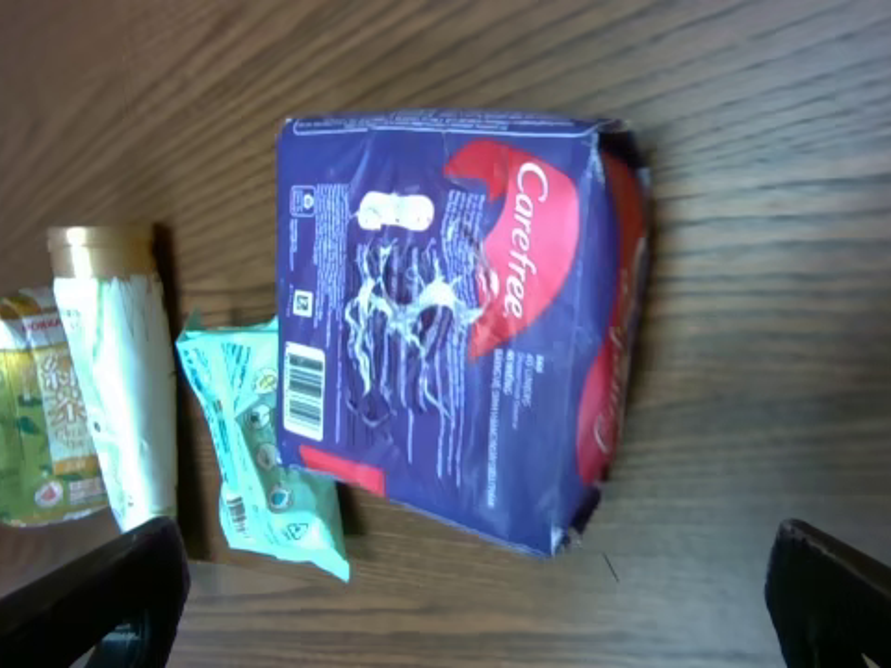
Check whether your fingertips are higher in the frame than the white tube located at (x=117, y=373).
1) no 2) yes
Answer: 1
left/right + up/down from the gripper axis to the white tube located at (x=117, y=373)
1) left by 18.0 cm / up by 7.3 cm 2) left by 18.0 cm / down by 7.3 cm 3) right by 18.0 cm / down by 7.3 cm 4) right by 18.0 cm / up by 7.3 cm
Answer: 2
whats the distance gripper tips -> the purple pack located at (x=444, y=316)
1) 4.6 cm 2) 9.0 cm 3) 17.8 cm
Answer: 2
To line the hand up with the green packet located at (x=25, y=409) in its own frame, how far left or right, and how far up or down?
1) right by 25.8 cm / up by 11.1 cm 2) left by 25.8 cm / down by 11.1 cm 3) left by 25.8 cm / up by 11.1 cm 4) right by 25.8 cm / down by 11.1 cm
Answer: 2
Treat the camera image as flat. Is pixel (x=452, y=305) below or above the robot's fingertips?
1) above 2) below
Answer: 1
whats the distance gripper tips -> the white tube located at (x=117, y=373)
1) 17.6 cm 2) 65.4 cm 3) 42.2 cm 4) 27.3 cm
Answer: 4
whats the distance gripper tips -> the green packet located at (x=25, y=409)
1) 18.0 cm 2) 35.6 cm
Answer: 2
